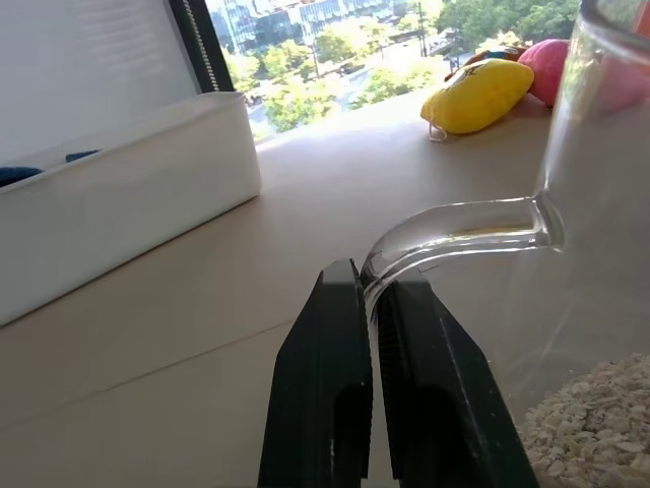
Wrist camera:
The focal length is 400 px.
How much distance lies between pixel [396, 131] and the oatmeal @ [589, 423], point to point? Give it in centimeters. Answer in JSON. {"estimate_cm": 34.8}
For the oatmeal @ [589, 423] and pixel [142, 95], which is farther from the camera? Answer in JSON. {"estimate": "pixel [142, 95]"}
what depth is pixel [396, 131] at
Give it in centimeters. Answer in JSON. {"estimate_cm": 41.7}
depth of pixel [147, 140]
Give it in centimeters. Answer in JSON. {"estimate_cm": 27.2}
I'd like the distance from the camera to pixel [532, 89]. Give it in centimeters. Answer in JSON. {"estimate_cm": 37.7}
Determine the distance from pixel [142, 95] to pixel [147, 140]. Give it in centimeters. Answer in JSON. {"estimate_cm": 37.5}
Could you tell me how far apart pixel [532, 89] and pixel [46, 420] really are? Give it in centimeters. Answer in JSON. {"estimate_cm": 44.3}
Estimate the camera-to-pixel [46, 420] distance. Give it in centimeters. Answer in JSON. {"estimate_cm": 17.9}
